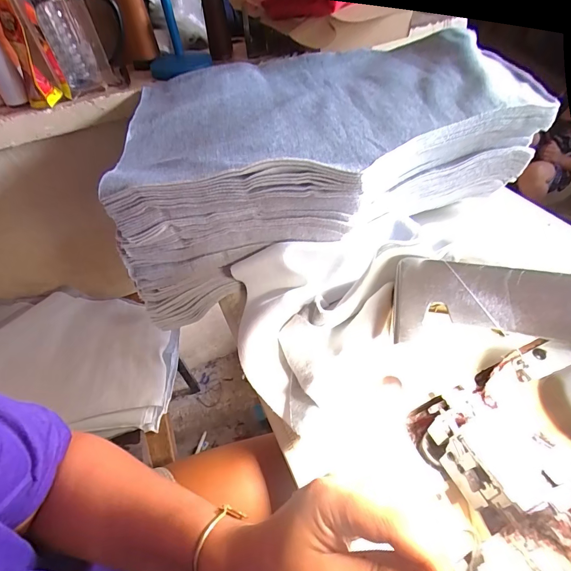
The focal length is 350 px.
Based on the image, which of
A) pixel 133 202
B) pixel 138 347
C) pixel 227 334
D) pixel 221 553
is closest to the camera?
pixel 221 553

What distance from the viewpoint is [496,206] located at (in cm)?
56.5

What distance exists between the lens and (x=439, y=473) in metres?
0.323

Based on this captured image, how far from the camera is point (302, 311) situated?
1.323 ft

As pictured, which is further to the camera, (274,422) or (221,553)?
(274,422)

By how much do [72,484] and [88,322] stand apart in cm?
56.5

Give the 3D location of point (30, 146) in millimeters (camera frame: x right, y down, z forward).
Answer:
(-416, -226, 575)

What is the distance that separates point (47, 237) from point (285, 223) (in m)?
0.564

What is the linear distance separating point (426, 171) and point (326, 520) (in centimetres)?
43.7

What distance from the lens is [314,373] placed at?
0.346 m

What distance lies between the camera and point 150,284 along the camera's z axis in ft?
1.577

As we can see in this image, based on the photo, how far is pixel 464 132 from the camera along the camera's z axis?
445 mm

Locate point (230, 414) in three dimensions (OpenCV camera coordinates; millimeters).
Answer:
(-177, 414, 1139)

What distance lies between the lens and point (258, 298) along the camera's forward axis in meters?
0.453

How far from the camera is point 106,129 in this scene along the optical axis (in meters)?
0.609

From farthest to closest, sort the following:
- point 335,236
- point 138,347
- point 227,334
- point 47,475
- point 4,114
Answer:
point 227,334 → point 138,347 → point 4,114 → point 335,236 → point 47,475

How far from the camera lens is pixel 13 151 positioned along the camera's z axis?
1.882ft

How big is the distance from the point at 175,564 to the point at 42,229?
2.218ft

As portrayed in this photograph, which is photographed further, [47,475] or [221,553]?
[47,475]

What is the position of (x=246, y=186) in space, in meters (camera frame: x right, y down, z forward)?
(-0.041, -0.104, 0.368)

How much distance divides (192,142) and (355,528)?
414mm

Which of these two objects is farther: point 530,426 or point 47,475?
point 47,475

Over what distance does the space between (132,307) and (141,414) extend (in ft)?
0.873
